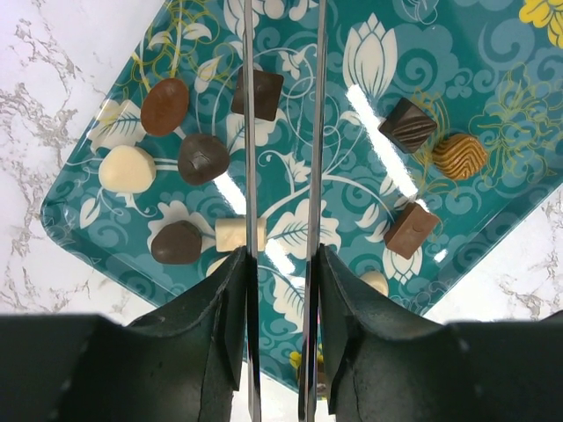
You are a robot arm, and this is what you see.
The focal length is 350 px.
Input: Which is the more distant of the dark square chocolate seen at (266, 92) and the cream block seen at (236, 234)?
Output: the cream block
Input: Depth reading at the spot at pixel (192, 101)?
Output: 8.7 inches
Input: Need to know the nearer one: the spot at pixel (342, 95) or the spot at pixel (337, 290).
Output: the spot at pixel (337, 290)
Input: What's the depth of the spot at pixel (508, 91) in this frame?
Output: 8.8 inches
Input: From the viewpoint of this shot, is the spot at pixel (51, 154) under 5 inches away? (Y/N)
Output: N
